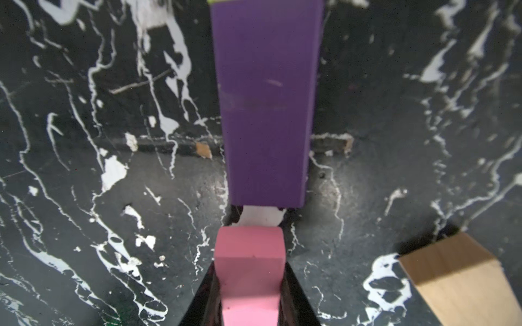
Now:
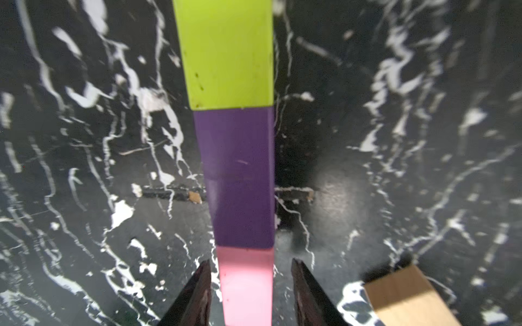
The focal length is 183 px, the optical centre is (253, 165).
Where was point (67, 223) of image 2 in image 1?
[47, 187]
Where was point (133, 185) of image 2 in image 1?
[126, 135]
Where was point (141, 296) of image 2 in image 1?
[137, 274]
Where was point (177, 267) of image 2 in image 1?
[180, 240]
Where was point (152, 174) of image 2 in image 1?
[151, 119]
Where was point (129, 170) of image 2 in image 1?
[121, 115]
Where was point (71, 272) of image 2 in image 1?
[55, 247]
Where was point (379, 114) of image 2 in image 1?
[454, 25]
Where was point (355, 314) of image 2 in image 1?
[382, 291]
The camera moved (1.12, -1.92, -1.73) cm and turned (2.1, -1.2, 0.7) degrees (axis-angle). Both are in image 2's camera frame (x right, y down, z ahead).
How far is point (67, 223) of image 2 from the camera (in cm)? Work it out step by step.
Match in image 1: (47, 187)
Lens distortion: small
Without the rotation = (47, 187) rotated by (-2.1, 1.2, -0.7) degrees = (55, 196)
Shift in y = 196 - 223 = -27 px
Pixels from centre = 196 - 165 = 31 px
Depth = (focal length × move down - pixels from centre × move ahead) / shift = (183 × (-1.92) - 31 × (-1.73)) / (-27) = (-351.36 - (-53.63)) / (-27) = -297.73 / (-27) = 11.0 cm
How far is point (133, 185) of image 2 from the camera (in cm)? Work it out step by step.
Match in image 1: (126, 135)
Lens distortion: small
Without the rotation = (126, 135) rotated by (-2.1, 1.2, -0.7) degrees = (132, 144)
Shift in y = 144 - 185 = -41 px
Pixels from centre = 144 - 165 = -21 px
Depth = (focal length × move down - pixels from centre × move ahead) / shift = (183 × (-1.92) - (-21) × (-1.73)) / (-41) = (-351.36 - 36.33) / (-41) = -387.69 / (-41) = 9.5 cm
